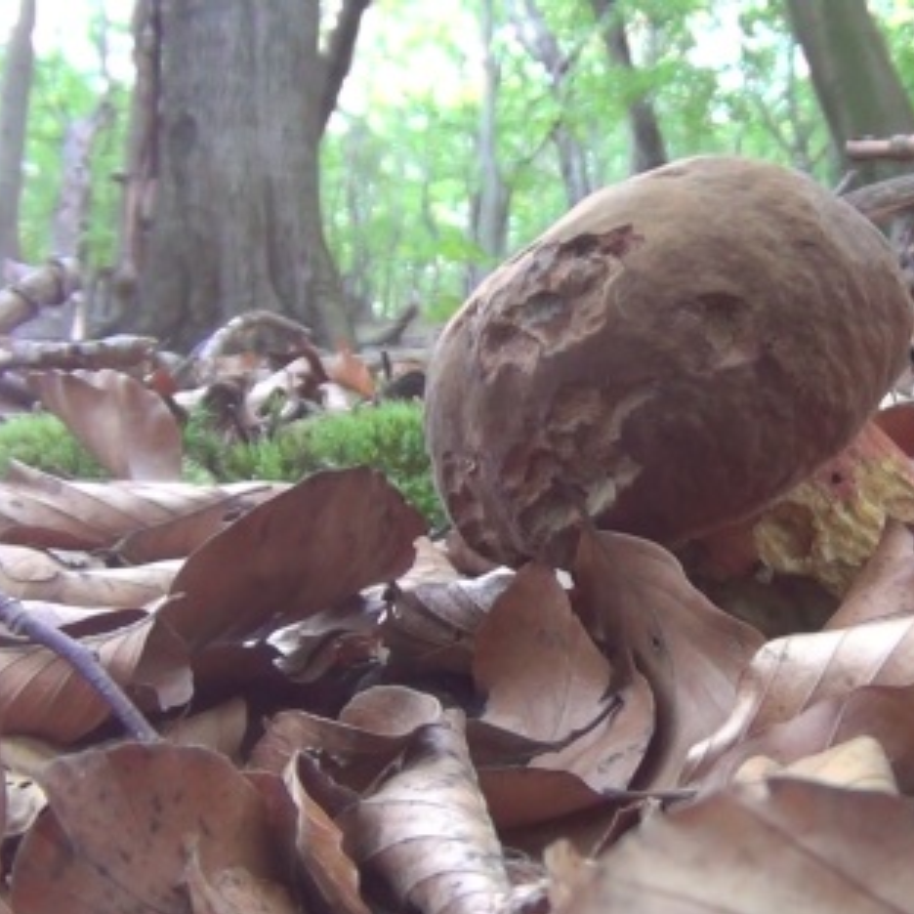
Range to the brown mushroom cap at [666, 361]?
Options: 64 inches | 32 inches | 16 inches | 8 inches
-> 16 inches
What depth does the camera see pixel [768, 464] at?
Options: 8 inches | 16 inches | 34 inches | 4 inches
-> 16 inches
From this vantage point, how far off is the curled dry leaf at [900, 692]?
Options: 13 inches | 7 inches
-> 13 inches
What's the camera's distance to pixel [842, 385]?
Options: 6 inches | 10 inches | 26 inches | 16 inches
-> 16 inches
whether the dead stick at [42, 637] is farther from the viewer than pixel [894, 827]
Options: No | Yes
-> Yes
Could you estimate how far pixel [637, 467] is from the camera?
Options: 16 inches | 57 inches | 24 inches | 37 inches
-> 16 inches
In the actual world, the curled dry leaf at [900, 692] is how far from the brown mushroom cap at [666, 361] in inches? A rough figure will do.
-> 4 inches
How far off is pixel [768, 464] from the dead stick at [42, 637]?
Options: 2 inches | 3 inches | 6 inches
-> 6 inches
